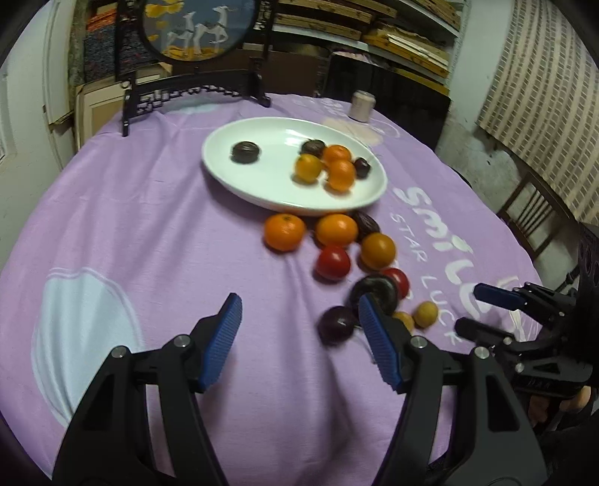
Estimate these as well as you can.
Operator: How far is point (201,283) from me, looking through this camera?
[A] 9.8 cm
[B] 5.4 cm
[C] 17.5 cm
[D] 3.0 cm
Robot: C
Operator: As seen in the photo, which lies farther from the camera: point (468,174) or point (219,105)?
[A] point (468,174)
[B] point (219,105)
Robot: A
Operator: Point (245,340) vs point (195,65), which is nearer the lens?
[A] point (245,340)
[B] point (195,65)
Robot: A
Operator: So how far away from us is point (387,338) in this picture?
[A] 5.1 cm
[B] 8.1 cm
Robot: B
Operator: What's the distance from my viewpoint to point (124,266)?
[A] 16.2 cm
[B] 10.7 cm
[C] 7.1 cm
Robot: A
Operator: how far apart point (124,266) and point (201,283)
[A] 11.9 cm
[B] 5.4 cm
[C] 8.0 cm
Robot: C
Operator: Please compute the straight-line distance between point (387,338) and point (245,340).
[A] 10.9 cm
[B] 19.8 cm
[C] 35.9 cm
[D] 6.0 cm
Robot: A
